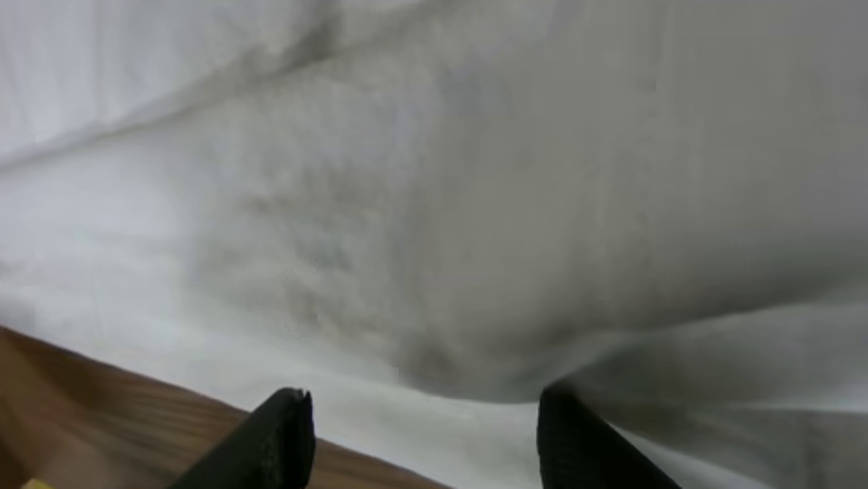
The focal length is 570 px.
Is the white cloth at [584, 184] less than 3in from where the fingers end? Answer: yes
